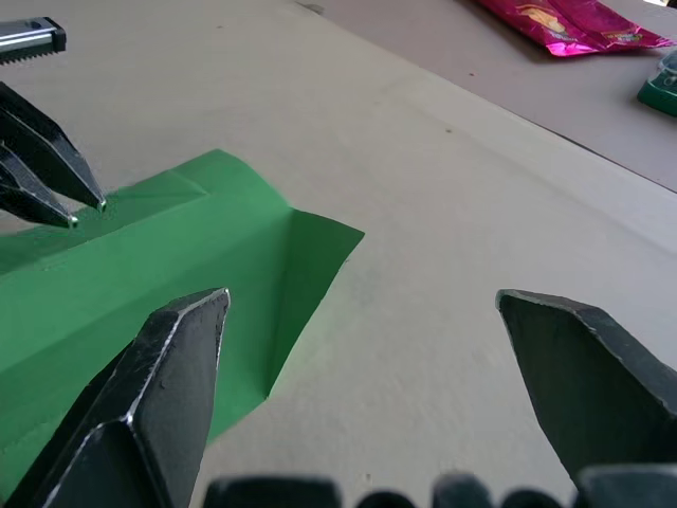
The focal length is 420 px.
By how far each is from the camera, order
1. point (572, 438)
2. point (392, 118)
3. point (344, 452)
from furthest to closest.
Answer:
point (392, 118) > point (344, 452) > point (572, 438)

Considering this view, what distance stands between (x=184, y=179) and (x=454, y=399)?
0.555ft

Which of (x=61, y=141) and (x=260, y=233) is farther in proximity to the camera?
(x=260, y=233)

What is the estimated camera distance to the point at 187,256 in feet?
0.62

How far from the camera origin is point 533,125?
0.31 metres

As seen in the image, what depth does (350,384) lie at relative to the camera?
6.31 inches

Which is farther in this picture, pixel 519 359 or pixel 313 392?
pixel 313 392

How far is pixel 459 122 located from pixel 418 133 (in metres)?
0.04

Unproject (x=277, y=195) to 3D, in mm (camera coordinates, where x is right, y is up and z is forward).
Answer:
(-32, 29, 217)

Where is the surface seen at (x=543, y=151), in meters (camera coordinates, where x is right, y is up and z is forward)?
(0.141, 0.068, 0.284)

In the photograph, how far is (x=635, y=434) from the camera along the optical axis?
0.202ft

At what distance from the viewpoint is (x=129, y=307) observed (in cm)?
17.6

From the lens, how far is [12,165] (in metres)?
0.14

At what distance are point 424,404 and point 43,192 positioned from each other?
0.16m

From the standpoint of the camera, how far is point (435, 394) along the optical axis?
0.16 meters

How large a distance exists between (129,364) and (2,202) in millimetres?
123

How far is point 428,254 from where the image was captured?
20.8 centimetres

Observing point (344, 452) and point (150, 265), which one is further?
point (150, 265)

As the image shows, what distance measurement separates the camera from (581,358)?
72 mm

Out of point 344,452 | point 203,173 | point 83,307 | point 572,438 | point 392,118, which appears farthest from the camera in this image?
point 392,118

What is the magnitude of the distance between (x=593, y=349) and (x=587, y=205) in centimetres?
21.7

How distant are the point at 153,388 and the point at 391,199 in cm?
18.9

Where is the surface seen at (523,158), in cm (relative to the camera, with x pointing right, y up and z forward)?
(12.4, 6.2, 27.7)
